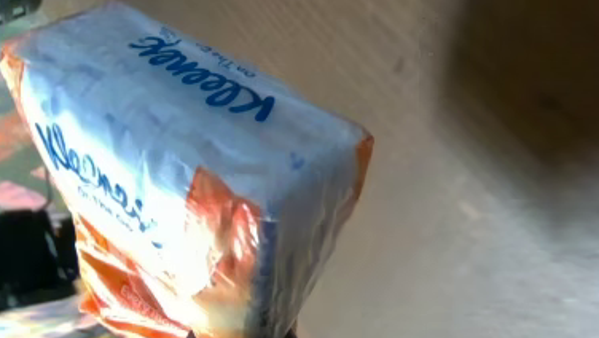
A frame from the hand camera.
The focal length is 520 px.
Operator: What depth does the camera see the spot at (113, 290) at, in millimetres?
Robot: Around 102 mm.
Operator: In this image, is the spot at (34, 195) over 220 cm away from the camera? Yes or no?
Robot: no
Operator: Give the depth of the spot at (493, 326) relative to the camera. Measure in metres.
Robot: It's roughly 0.131 m from the lens.
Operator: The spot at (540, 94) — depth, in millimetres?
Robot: About 99 mm.
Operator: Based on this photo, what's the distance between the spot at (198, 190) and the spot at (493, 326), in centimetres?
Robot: Around 9.4 cm, point to point.
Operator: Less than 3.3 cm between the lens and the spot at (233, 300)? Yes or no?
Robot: no
